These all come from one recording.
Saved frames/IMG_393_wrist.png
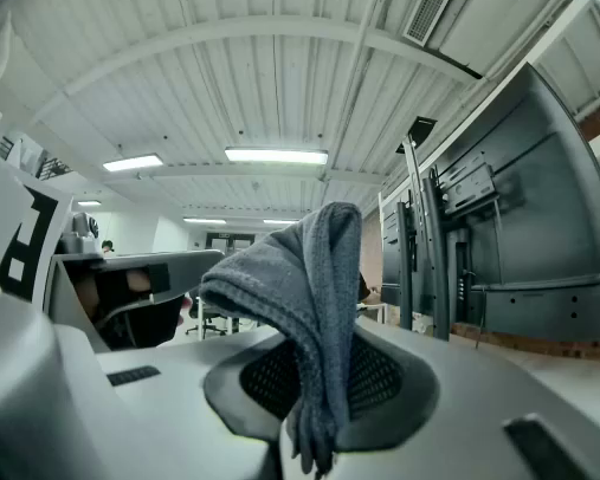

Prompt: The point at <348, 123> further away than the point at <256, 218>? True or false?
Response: False.

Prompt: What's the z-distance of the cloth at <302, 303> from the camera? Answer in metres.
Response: 0.08

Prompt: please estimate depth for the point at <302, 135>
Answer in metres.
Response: 2.07

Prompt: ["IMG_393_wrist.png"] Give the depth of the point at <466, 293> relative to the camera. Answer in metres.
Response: 0.41

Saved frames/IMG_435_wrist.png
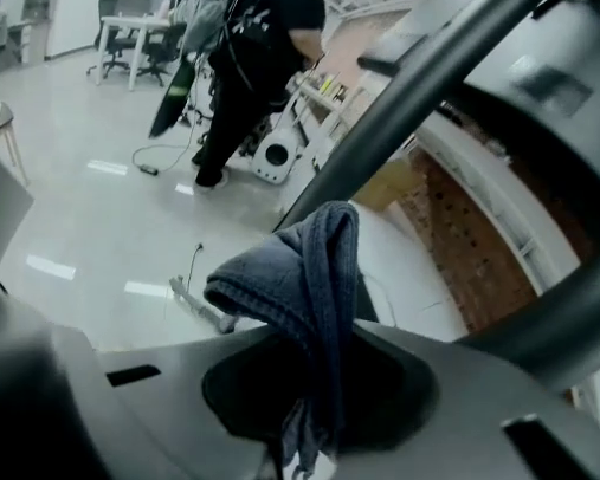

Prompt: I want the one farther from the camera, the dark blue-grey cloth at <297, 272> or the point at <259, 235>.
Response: point at <259, 235>

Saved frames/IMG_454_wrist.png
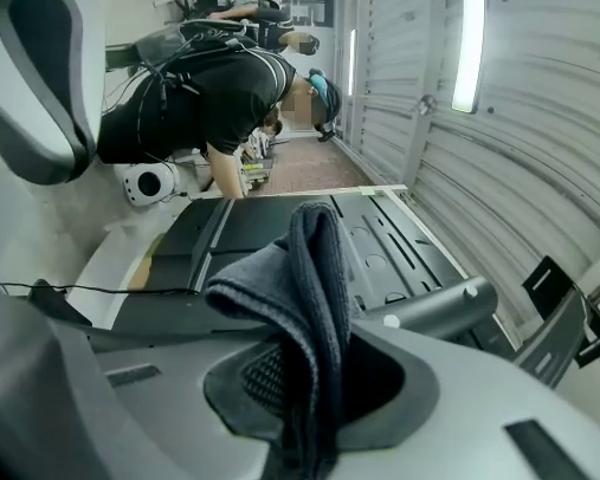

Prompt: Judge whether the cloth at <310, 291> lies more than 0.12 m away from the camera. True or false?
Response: False.

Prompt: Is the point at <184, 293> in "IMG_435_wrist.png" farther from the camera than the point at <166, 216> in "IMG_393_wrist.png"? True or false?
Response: False.

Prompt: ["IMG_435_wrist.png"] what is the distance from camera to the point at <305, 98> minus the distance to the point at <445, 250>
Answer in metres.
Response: 2.14

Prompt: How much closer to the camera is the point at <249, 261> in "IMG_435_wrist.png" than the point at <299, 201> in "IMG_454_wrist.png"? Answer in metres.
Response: 0.45

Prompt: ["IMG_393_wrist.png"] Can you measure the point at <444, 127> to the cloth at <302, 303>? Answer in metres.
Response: 2.53

